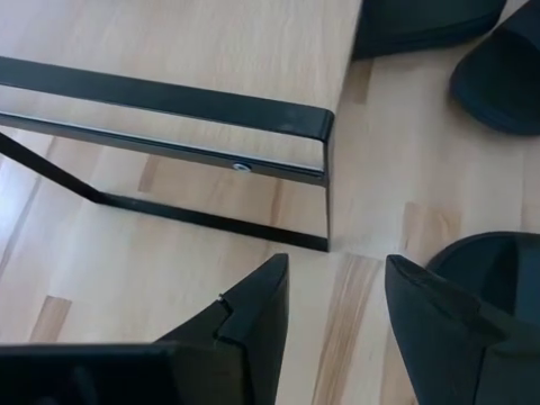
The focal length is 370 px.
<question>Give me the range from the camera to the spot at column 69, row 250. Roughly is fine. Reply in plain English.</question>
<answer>About 0.32 meters from the camera.</answer>
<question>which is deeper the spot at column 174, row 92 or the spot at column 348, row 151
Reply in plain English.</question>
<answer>That's the spot at column 348, row 151.</answer>
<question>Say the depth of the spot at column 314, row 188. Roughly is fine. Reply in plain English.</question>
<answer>Maybe 0.30 meters.</answer>
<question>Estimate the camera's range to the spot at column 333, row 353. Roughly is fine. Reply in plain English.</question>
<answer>Estimated at 0.26 meters.</answer>
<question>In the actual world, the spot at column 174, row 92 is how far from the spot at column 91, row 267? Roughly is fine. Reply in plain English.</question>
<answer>They're about 0.24 meters apart.</answer>
